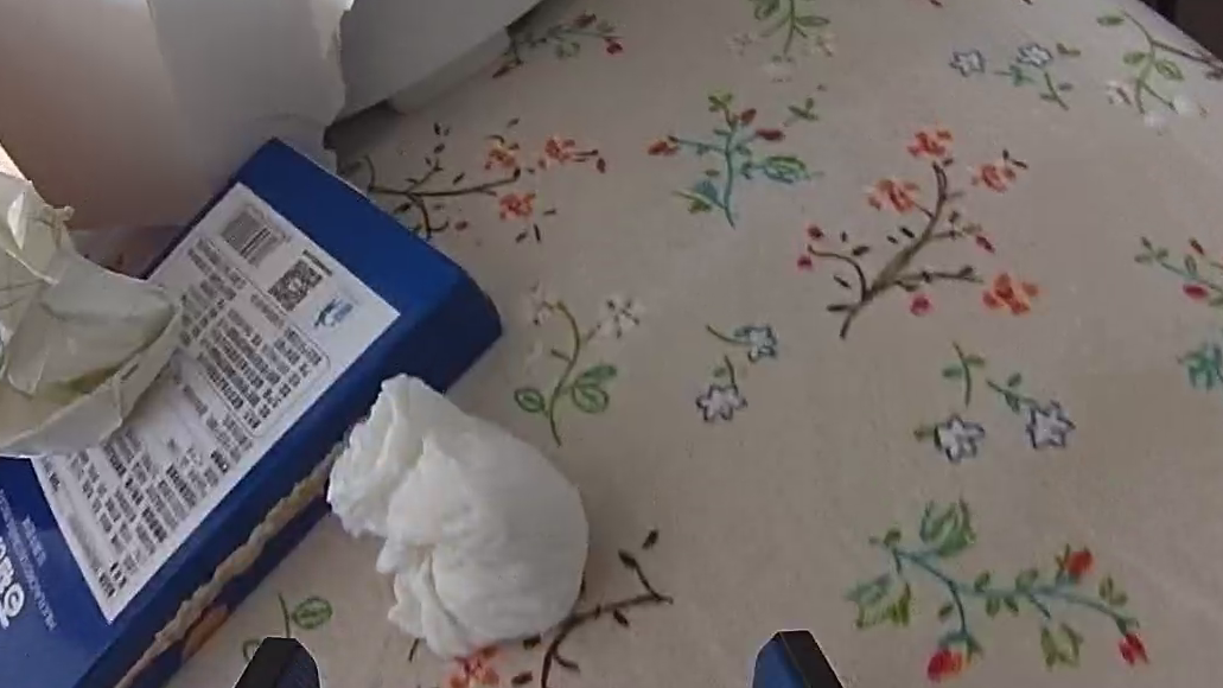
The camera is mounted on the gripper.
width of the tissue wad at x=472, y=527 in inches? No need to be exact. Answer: To fit around the tissue wad at x=472, y=527, the fingers should spread 2 inches.
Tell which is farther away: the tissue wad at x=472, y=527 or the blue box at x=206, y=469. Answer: In this photo, of the tissue wad at x=472, y=527 and the blue box at x=206, y=469, the more distant one is the blue box.
